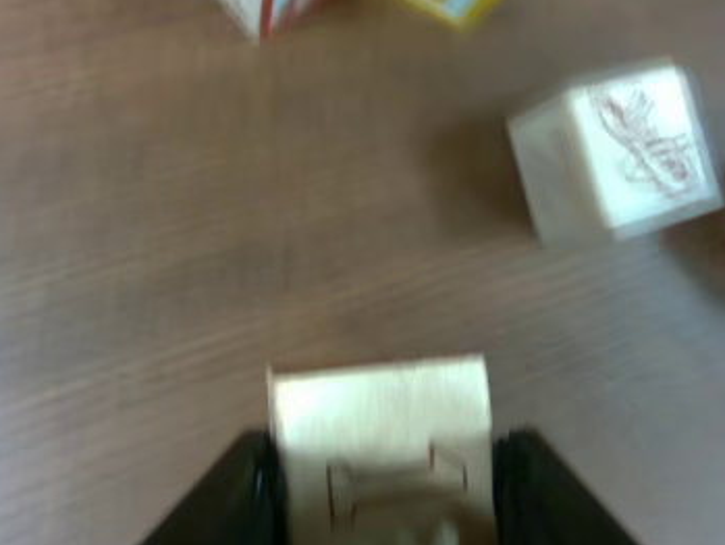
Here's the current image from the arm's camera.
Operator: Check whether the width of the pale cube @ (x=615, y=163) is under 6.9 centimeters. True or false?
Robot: true
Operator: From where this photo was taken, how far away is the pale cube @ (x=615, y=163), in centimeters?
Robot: about 14.7 centimeters
